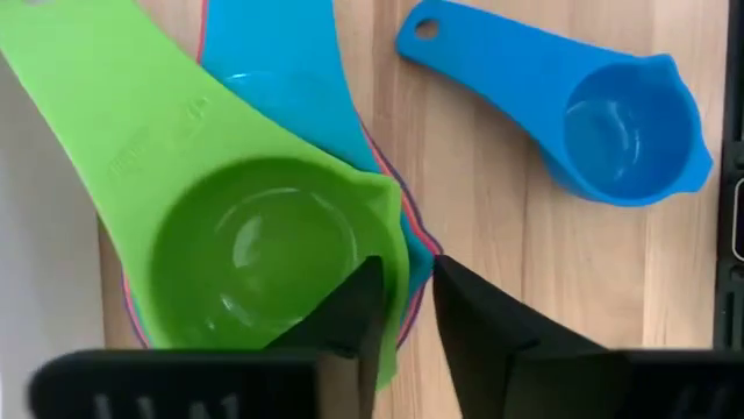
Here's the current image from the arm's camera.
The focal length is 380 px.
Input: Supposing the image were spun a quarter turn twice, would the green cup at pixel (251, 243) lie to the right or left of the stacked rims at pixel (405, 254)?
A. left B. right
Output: B
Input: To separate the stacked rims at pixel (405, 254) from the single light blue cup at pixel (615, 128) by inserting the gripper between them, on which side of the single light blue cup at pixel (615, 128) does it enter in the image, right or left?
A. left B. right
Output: A
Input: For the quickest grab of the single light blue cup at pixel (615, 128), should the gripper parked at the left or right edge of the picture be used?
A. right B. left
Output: A
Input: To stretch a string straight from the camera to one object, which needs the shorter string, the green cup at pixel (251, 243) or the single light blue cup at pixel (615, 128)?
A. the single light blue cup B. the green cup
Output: B
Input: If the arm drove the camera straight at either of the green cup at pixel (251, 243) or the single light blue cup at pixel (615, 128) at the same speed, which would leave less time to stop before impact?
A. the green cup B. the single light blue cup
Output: A
